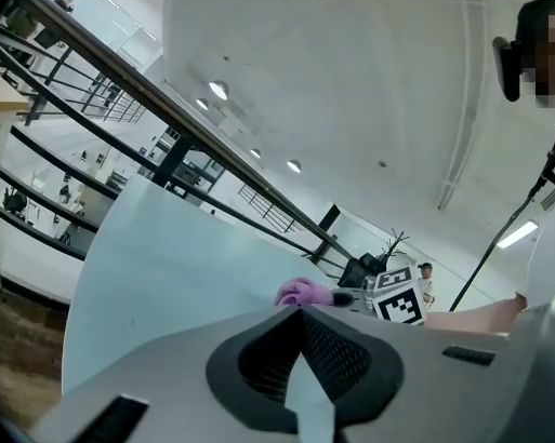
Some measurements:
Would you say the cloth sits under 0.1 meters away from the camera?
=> No
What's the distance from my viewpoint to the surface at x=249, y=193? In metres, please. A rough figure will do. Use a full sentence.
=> The surface at x=249, y=193 has a depth from the camera of 7.8 meters.
